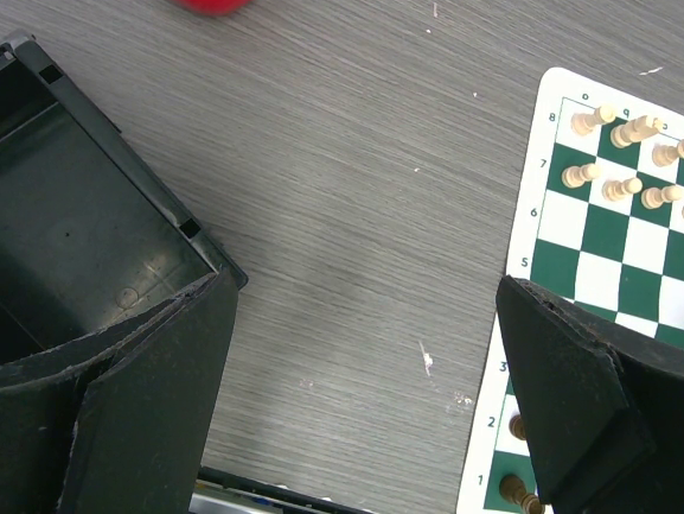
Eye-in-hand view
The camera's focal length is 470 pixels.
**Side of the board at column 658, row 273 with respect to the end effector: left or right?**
Right.

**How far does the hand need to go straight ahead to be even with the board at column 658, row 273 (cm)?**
11.6 cm.

